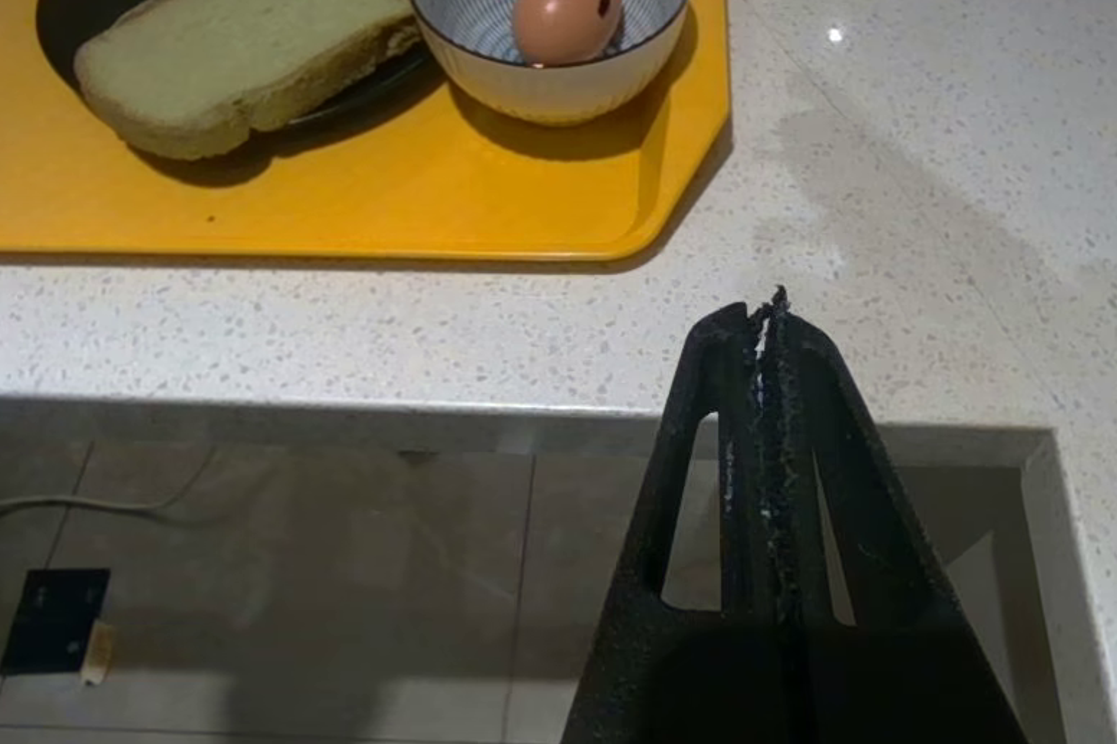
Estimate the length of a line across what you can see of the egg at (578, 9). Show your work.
Physical span ≈ 4.6 cm
Edge pixels: (513, 17), (620, 4)
Span in pixels = √((620 - 513)² + (17 - 4)²) = 108 px
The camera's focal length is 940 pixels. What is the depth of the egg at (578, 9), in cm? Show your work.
Distance from the camera = focal length · physical span / span in pixels = 940 · 4.6 / 108 = 40.0 cm
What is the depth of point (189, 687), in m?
1.124
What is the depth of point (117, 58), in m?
0.385
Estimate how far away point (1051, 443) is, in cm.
34.4
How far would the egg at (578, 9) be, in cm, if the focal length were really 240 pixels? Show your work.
Distance from the camera = focal length · physical span / span in pixels = 240 · 4.6 / 108 = 10.2 cm
